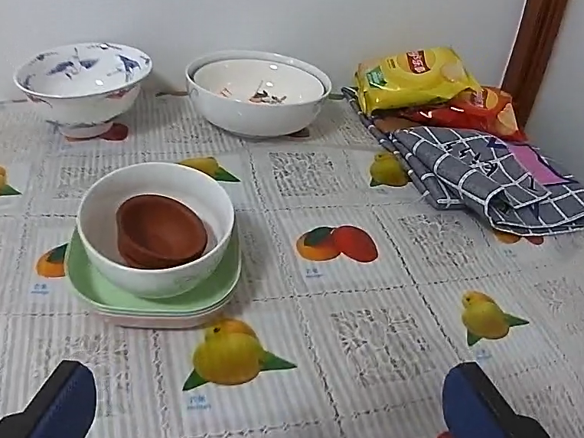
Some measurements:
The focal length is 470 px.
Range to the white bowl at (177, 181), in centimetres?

39.8 centimetres

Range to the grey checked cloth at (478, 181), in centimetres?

48.8 centimetres

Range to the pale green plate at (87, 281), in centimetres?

37.0 centimetres

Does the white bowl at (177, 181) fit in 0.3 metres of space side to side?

yes

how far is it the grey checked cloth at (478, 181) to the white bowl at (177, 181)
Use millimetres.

326 millimetres

